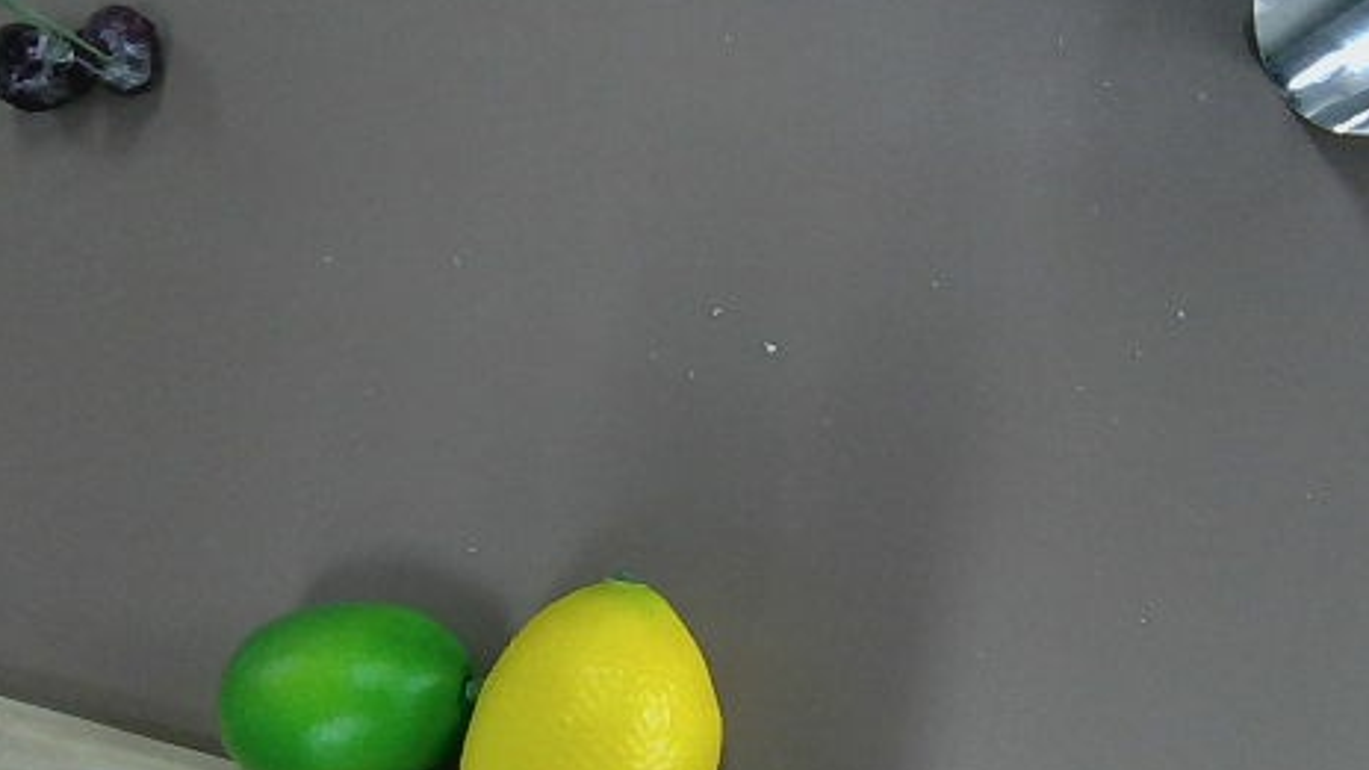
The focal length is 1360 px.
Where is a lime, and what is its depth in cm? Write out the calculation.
Position in the image: (340, 694)
Endpoints: (222, 697), (467, 697)
Apparent size = 467 - 222 = 245 px
Real size ≈ 6.4 cm
Distance from the camera = focal length × real size / apparent size = 1360 × 6.4 / 245 = 35.5 cm
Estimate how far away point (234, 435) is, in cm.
42.1
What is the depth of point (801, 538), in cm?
39.7
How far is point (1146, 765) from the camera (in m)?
0.38
